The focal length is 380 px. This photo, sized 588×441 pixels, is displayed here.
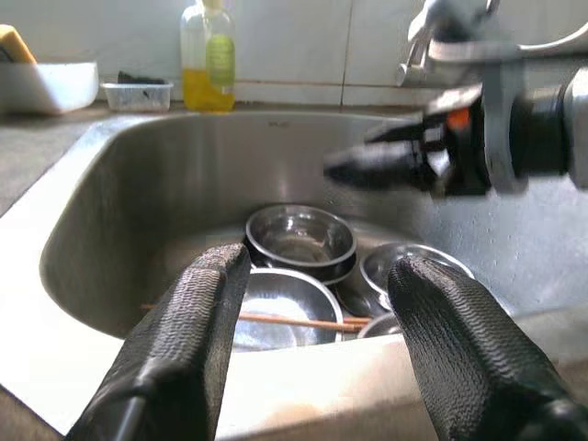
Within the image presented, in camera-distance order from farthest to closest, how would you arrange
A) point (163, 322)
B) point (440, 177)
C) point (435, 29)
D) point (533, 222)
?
point (533, 222)
point (440, 177)
point (435, 29)
point (163, 322)

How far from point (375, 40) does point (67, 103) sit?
0.457m

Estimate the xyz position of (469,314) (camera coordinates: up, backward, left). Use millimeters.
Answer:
(-18, -69, -32)

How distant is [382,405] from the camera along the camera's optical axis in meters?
0.104

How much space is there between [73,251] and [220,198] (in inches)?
13.61

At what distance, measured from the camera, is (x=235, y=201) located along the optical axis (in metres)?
0.568

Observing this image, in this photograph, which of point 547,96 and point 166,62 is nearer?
point 547,96

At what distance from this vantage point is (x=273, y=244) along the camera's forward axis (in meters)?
0.553

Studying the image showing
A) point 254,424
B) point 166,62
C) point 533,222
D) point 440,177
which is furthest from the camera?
point 166,62

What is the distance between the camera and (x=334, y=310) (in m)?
0.367

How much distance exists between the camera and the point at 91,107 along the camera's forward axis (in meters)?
0.472

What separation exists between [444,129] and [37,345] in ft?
0.741

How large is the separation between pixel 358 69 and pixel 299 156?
18.3cm

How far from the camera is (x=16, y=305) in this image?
0.134 m

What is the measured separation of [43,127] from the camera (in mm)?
385

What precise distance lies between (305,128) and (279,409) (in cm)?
50.5

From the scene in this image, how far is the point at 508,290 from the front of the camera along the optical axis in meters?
0.442

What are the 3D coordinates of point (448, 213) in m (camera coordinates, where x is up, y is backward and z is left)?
(0.008, -0.528, -0.215)

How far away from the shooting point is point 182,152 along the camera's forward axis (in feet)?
1.605

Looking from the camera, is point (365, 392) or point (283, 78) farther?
point (283, 78)

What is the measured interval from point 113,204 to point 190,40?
0.870 ft

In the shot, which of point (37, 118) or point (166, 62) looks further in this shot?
point (166, 62)

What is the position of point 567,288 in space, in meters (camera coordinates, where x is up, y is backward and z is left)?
(-0.070, -0.370, -0.269)
